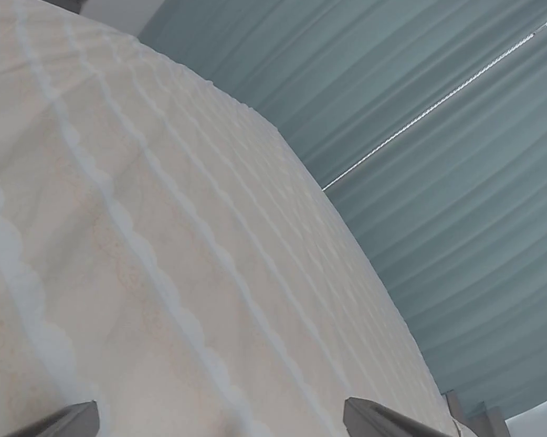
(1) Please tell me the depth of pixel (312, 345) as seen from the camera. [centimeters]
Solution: Approx. 25.7 centimeters
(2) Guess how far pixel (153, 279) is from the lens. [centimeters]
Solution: Approx. 14.7 centimeters
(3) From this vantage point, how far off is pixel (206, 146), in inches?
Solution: Approx. 14.2 inches
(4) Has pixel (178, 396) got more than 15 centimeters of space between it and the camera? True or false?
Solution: False
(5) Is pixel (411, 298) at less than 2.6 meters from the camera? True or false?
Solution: True
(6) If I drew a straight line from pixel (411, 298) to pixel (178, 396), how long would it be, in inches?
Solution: Approx. 55.3 inches
